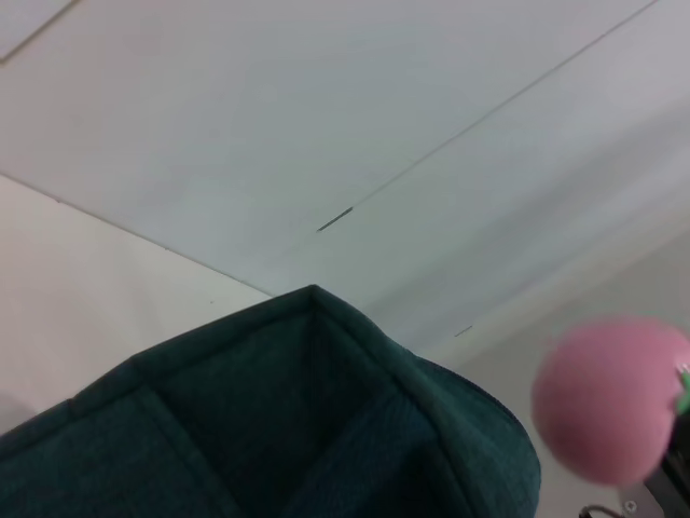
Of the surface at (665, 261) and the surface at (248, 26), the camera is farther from the surface at (665, 261).
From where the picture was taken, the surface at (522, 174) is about 800 millimeters away.
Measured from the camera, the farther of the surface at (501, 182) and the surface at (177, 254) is the surface at (501, 182).
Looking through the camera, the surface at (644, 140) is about 886 millimeters away.
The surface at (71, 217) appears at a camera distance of 485 millimeters.
